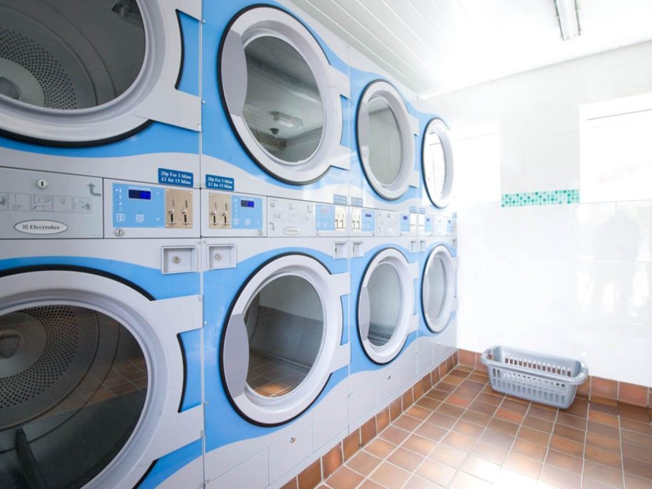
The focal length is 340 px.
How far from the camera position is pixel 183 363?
1117 millimetres

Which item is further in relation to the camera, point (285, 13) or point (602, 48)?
point (602, 48)

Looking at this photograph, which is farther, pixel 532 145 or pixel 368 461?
pixel 532 145

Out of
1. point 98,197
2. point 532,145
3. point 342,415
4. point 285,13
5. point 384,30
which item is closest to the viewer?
point 98,197

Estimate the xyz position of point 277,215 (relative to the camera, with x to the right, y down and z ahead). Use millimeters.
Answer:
(-205, -122, 1437)

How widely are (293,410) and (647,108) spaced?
123 inches

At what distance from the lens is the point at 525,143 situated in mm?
2853

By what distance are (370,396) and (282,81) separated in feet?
5.76

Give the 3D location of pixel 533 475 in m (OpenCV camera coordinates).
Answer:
(1.05, 1.17, 1.76)

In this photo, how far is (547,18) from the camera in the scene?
2.14 m

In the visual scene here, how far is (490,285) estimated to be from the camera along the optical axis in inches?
119

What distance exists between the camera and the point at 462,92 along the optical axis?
3152 millimetres

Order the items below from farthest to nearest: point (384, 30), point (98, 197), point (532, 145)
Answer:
1. point (532, 145)
2. point (384, 30)
3. point (98, 197)

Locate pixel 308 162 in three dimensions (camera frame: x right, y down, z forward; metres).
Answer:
(-0.08, -0.39, 1.63)

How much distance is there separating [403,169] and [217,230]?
1.57 meters

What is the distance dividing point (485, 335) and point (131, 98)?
3.09 metres

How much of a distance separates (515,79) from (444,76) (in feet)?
1.93

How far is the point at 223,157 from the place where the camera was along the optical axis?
1.24 metres

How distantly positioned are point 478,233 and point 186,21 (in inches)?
107

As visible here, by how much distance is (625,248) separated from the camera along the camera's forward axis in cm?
248

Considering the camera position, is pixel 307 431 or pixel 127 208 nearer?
pixel 127 208

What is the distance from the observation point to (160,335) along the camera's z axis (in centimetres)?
105

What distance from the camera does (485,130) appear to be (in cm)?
310
